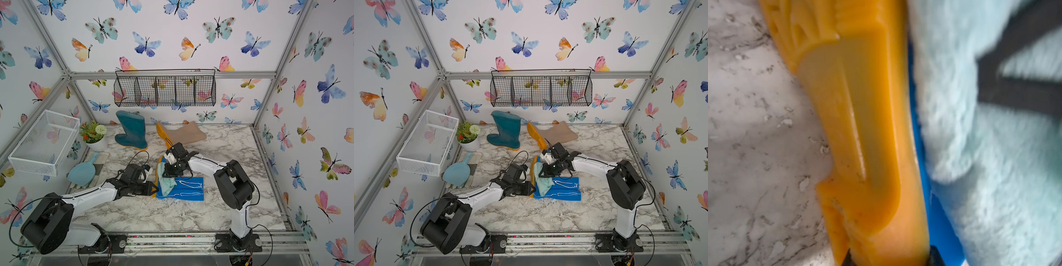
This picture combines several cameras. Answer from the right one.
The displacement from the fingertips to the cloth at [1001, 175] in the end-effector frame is 3.8 cm right, 4.8 cm up and 0.7 cm back.
